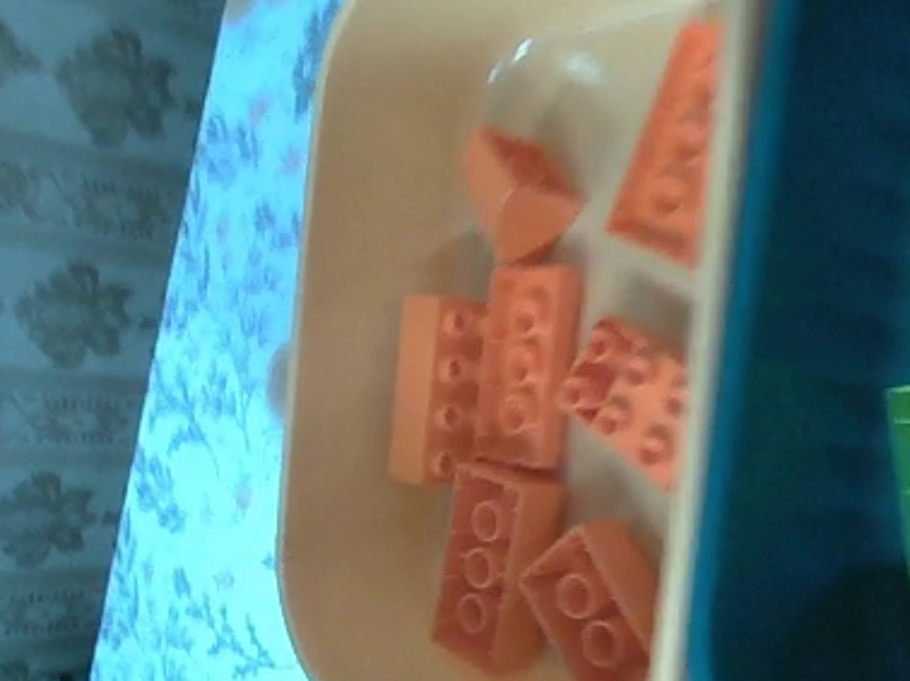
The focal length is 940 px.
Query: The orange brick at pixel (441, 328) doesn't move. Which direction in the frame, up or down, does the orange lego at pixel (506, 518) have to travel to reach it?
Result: up
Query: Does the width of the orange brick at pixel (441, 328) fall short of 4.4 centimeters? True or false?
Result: true
